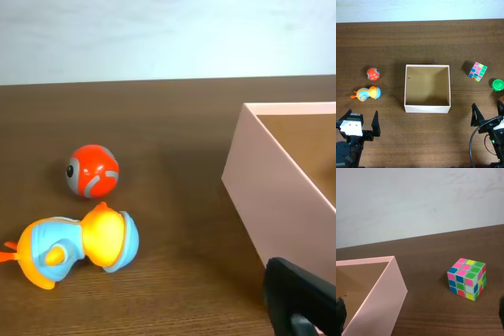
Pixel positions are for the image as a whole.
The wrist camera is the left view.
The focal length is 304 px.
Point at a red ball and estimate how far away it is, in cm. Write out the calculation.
Location: (93, 172)
Endpoints: (66, 171), (119, 171)
Span in the image = 119 - 66 = 53 px
True span: about 5.5 cm
Distance from the camera = focal length * true span / span in the image = 304 * 5.5 / 53 = 31.5 cm
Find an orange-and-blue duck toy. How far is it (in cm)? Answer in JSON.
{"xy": [72, 247], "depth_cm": 24.0}
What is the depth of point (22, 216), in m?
0.324
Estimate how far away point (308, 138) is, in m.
0.332
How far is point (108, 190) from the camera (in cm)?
32.6
